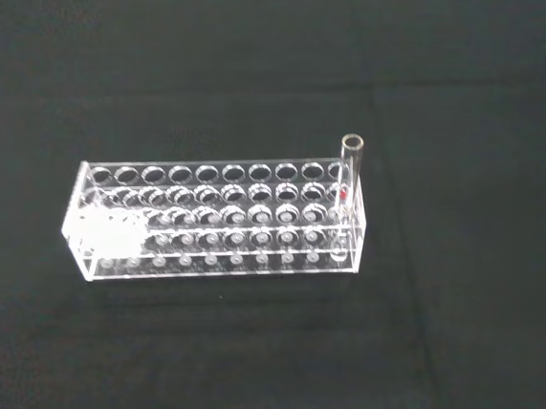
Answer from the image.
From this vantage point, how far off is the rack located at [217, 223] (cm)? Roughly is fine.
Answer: roughly 52 centimetres
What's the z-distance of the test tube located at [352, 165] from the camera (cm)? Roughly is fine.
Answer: roughly 46 centimetres
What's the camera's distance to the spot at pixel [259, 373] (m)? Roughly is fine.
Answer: roughly 0.48 metres
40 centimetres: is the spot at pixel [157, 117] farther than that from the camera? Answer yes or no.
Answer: yes
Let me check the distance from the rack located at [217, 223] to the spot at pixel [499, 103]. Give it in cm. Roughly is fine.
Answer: roughly 39 centimetres
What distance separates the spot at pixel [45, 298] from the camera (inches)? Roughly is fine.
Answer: roughly 21 inches
